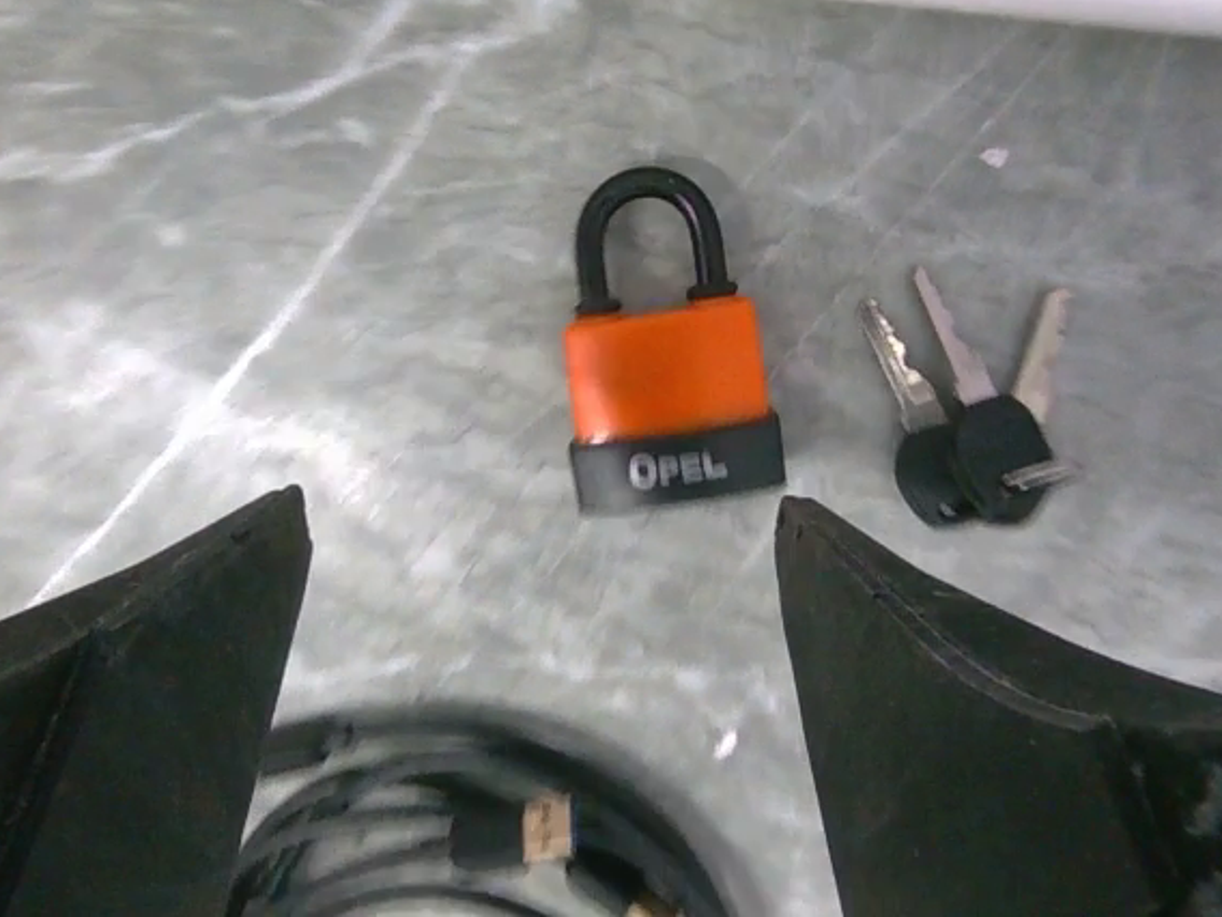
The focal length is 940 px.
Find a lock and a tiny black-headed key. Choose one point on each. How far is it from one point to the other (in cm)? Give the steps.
Lock: at (680, 442), depth ≈ 19.8 cm
Tiny black-headed key: at (1003, 463), depth ≈ 19.8 cm
Gap in the image plane ≈ 6.9 cm
Depth gap = 19.8 - 19.8 = 0.0 cm
Distance = √(gap in the image plane² + depth gap²) = √(6.9² + 0.0²) = 6.9 cm
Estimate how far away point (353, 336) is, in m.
0.23
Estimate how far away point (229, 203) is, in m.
0.23
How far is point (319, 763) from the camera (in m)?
0.25
